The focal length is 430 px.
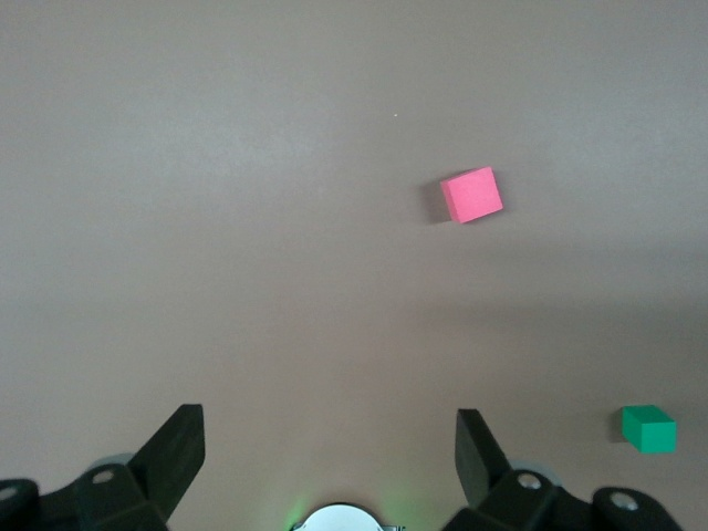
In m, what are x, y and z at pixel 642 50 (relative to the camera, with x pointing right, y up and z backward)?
(0.386, 0.298, -0.576)

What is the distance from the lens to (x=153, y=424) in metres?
0.713

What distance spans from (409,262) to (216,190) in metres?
0.307

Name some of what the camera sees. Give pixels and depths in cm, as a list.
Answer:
- red cube [472,196]: 56.7 cm
- green cube [649,427]: 62.8 cm

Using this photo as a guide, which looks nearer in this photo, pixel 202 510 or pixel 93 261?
pixel 93 261

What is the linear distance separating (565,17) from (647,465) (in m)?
0.699

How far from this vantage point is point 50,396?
0.710m

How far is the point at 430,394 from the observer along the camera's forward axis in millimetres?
684

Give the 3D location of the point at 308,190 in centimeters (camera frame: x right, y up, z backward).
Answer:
(-7.2, 11.6, -63.0)

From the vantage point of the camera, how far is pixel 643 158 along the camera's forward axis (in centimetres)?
60.4

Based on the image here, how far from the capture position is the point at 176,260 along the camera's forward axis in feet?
2.156

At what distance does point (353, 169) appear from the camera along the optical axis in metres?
0.622

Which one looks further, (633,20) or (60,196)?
(60,196)

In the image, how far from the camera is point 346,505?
72.6 cm

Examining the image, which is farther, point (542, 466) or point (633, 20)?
point (542, 466)

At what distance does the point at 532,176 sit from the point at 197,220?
49.8 centimetres

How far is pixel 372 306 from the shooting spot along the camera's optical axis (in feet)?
2.166

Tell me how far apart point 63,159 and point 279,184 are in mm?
326
